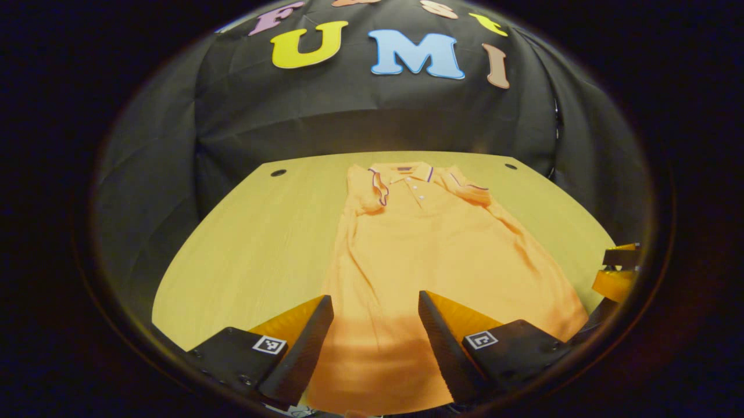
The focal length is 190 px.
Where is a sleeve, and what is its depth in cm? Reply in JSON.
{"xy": [368, 190], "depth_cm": 38.8}
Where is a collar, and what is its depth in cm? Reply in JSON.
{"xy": [419, 170], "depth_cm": 48.6}
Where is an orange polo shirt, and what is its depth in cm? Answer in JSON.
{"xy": [430, 237], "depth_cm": 28.0}
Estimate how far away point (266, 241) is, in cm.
29.1
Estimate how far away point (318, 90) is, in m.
0.54
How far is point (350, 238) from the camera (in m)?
0.28
